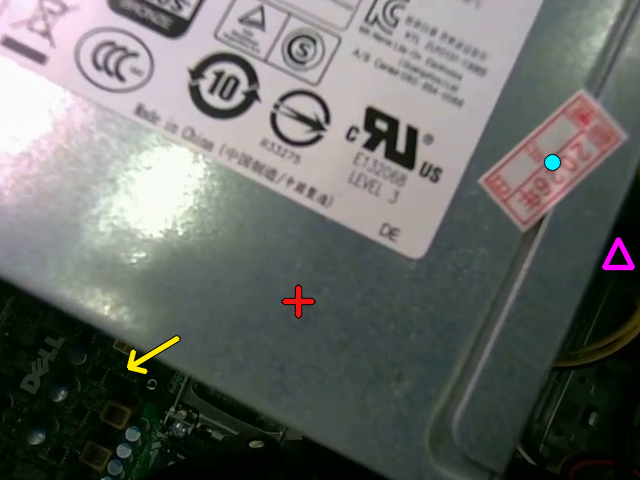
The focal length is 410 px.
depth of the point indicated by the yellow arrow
17.5 centimeters.
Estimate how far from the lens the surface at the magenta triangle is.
19.4 centimeters.
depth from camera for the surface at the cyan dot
4.1 centimeters.
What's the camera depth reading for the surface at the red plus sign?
3.9 centimeters.
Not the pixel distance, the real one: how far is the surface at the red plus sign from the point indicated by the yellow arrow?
16.5 centimeters.
